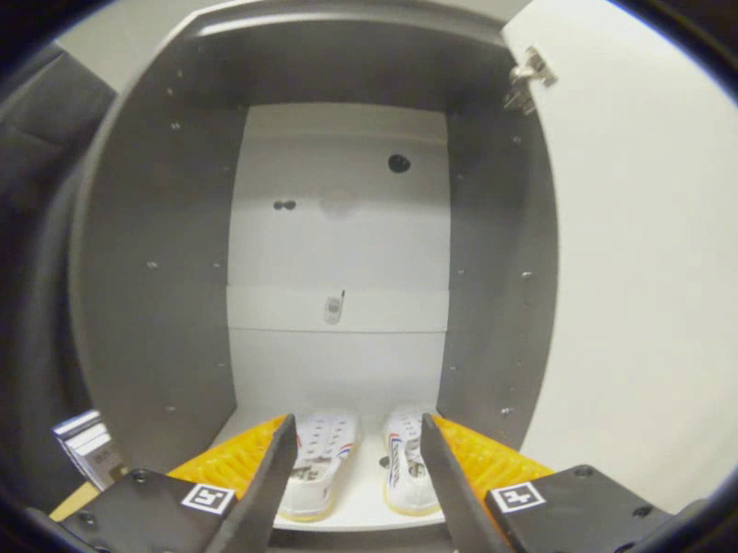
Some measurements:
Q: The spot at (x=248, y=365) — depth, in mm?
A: 450
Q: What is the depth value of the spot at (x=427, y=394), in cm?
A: 47.7
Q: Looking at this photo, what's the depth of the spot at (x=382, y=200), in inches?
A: 18.9
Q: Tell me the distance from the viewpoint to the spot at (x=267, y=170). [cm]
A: 46.0
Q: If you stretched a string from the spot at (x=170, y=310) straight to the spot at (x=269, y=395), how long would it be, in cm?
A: 27.7
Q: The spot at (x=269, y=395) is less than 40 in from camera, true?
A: Yes.
